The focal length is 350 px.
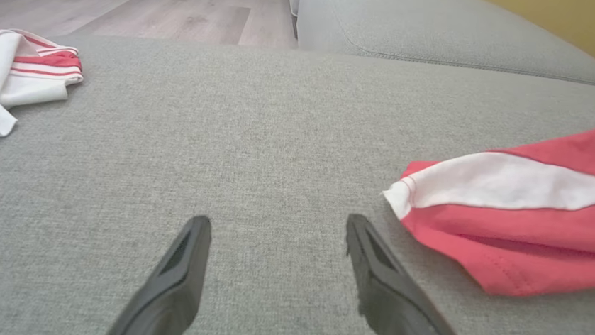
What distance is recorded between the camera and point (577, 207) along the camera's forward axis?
187 mm

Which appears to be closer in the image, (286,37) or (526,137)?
(526,137)

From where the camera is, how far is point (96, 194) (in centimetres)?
17.2

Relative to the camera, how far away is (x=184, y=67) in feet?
1.047

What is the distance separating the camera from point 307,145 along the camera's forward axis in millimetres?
226

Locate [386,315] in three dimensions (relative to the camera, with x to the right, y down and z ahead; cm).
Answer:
(2.0, 3.4, 7.8)

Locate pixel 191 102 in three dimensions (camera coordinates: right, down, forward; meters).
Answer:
(-0.078, -0.048, 0.257)

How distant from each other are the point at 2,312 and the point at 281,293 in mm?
111

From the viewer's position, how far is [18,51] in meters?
0.258

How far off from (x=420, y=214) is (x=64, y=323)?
0.164 metres

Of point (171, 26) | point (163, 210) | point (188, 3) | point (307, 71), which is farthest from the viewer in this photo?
point (188, 3)

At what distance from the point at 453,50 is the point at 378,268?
0.635m

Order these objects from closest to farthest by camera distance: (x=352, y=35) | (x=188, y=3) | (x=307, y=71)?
(x=307, y=71)
(x=352, y=35)
(x=188, y=3)

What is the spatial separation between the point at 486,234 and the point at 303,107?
152 millimetres

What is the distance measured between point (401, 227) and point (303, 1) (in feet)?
4.414

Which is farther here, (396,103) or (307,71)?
(307,71)

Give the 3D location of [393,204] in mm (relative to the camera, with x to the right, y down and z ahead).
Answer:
(46, 18, 168)

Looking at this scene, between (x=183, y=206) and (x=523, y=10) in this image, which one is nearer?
(x=183, y=206)

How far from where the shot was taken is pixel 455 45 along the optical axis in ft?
2.069

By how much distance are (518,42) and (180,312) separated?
786 millimetres

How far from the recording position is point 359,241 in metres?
0.095

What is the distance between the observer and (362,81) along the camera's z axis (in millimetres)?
324

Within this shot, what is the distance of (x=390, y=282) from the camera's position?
0.078 m
